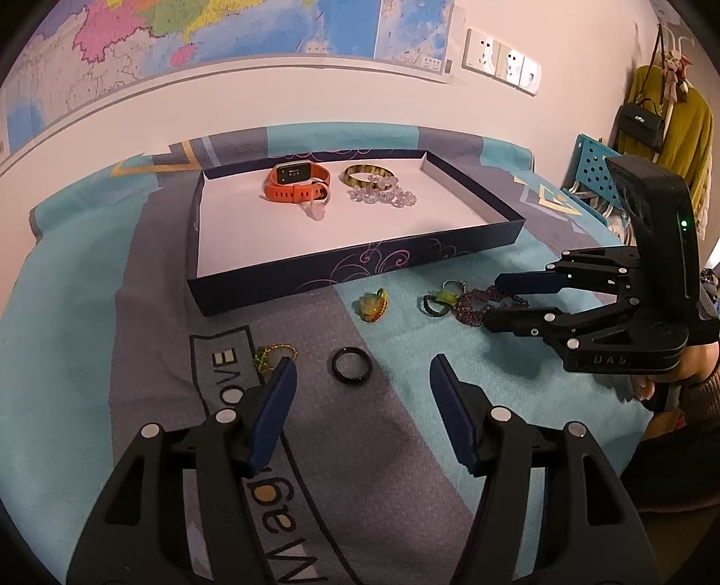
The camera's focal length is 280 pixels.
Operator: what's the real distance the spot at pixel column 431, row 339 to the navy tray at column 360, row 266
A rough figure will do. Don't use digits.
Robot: Seven centimetres.
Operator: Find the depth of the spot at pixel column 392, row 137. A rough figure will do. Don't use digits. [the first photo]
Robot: Forty centimetres.
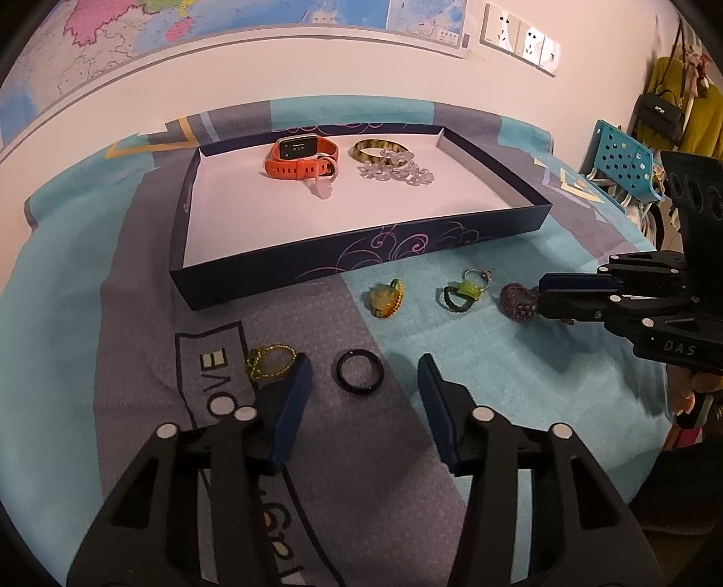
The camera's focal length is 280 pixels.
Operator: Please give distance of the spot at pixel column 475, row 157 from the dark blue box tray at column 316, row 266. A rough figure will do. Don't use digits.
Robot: Twenty-four centimetres.
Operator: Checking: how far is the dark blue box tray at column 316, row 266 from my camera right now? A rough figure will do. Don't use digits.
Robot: Fifteen centimetres.
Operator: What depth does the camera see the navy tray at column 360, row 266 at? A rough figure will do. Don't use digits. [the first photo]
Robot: Nineteen centimetres.
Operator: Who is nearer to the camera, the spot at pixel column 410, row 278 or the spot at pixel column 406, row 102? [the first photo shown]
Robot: The spot at pixel column 410, row 278.
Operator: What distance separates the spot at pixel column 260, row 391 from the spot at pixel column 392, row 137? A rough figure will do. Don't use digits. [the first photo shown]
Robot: Forty-three centimetres.
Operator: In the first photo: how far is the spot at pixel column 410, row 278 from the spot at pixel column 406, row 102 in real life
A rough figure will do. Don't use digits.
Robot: Thirty-five centimetres.
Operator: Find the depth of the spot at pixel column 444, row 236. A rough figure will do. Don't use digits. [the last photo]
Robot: Seventeen centimetres.
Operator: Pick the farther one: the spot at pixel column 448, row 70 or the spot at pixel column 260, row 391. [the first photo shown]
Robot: The spot at pixel column 448, row 70.
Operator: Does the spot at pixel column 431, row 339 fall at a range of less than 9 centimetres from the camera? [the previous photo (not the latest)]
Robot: No.
